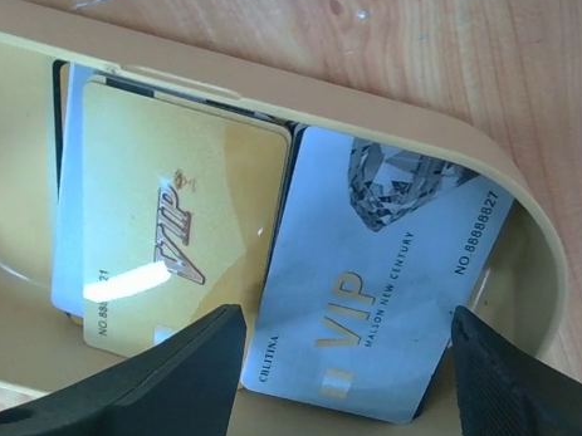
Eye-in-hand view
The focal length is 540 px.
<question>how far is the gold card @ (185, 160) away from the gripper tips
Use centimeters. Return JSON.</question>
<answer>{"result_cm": 5.8}</answer>
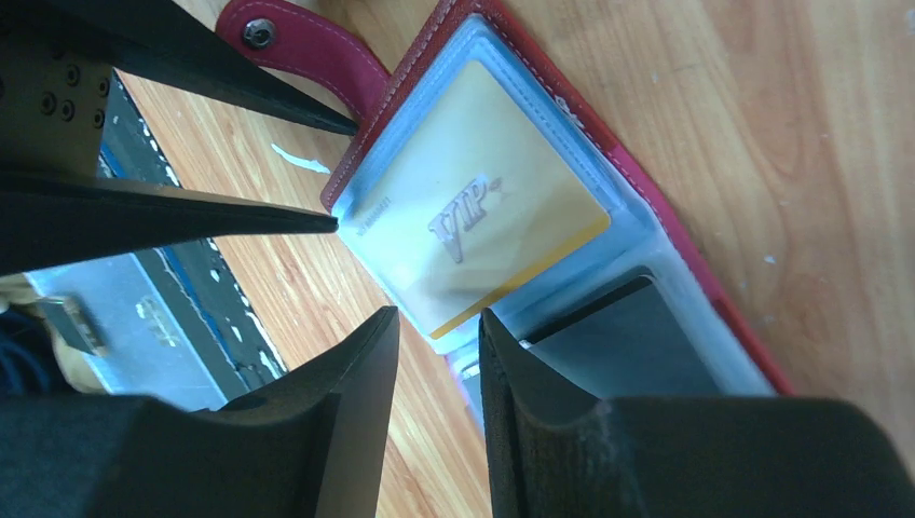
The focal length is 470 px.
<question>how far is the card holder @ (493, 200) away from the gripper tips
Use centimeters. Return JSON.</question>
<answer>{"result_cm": 4.4}</answer>
